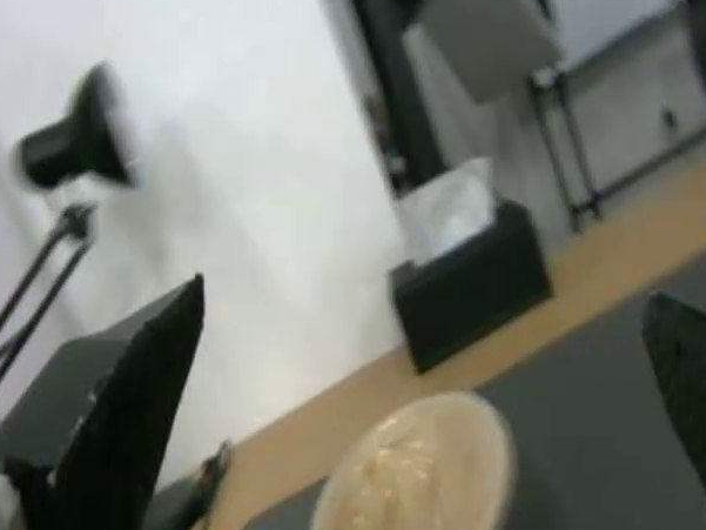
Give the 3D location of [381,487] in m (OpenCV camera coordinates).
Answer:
(0.024, 0.139, 0.467)

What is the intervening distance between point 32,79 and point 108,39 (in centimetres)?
12.6

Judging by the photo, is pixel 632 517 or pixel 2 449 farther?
pixel 632 517

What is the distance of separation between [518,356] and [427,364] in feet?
0.438

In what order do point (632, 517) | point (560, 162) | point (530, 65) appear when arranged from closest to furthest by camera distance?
point (632, 517) → point (530, 65) → point (560, 162)

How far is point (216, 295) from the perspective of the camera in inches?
35.94

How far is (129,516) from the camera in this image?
0.315 feet

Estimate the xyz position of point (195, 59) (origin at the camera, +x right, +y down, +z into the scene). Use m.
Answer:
(-0.232, -0.228, 0.877)

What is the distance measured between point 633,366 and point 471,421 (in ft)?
0.612

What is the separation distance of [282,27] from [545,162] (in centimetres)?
225.3

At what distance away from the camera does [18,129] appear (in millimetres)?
898

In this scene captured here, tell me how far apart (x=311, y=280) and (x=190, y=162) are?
22.8 cm

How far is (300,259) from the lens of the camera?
902 millimetres

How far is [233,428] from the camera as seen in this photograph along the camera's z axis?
932mm

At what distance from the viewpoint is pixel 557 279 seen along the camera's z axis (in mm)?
768

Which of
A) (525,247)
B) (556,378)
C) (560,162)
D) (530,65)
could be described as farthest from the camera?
(560,162)

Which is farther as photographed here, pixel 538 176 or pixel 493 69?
pixel 538 176

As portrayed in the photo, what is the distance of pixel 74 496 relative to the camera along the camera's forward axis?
0.264ft

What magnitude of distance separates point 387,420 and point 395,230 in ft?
1.392

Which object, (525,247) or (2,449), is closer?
(2,449)

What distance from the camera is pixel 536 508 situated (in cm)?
43.1

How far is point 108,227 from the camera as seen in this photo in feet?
2.985

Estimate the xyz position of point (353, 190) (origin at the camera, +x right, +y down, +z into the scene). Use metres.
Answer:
(0.002, -0.084, 0.889)
